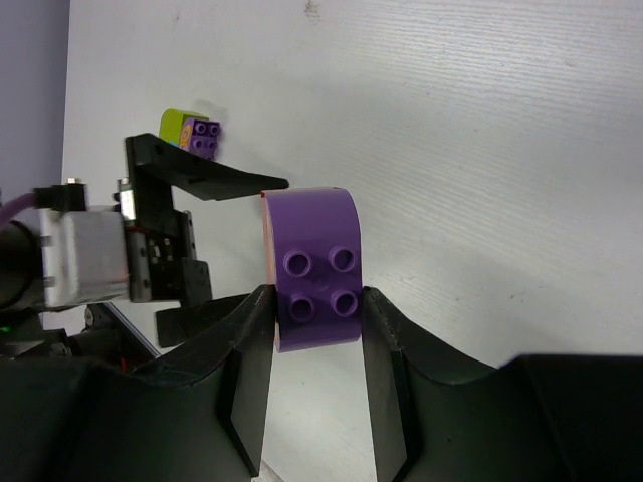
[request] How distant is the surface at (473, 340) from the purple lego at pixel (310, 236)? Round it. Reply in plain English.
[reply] As the crow flies, the purple lego at pixel (310, 236) to the surface at (473, 340) is 19 cm.
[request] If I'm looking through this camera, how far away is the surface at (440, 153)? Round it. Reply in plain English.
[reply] The estimated depth of the surface at (440, 153) from the camera is 27 cm.
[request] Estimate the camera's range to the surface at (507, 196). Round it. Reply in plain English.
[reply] From the viewpoint of this photo, the surface at (507, 196) is 25 cm away.
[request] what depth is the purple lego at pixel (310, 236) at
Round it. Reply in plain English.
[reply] From the viewpoint of this photo, the purple lego at pixel (310, 236) is 14 cm away.
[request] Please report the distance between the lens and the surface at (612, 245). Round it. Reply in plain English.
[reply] The photo places the surface at (612, 245) at a depth of 22 cm.
